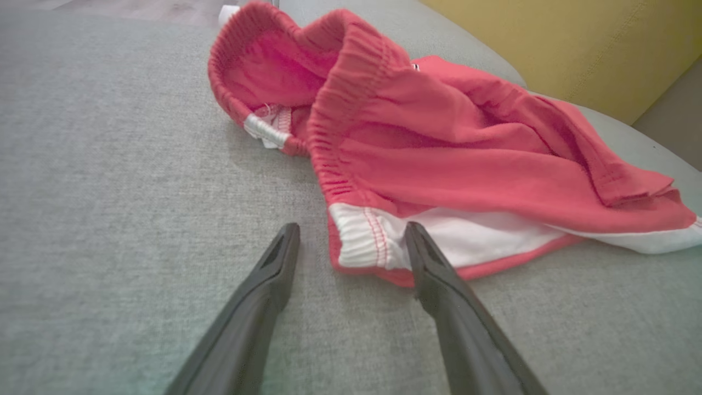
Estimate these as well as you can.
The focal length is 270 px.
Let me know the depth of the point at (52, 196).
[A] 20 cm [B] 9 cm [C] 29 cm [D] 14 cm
[B] 9 cm
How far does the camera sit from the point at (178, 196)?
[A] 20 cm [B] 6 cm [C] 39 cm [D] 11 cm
[D] 11 cm
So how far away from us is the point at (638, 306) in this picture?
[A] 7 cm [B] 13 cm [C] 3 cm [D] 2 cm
[B] 13 cm
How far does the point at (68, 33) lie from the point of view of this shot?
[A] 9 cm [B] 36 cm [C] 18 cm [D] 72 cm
[C] 18 cm
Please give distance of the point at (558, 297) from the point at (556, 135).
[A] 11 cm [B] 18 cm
[A] 11 cm
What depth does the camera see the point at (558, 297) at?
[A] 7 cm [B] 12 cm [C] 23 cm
[B] 12 cm
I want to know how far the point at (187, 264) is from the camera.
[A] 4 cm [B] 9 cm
[B] 9 cm
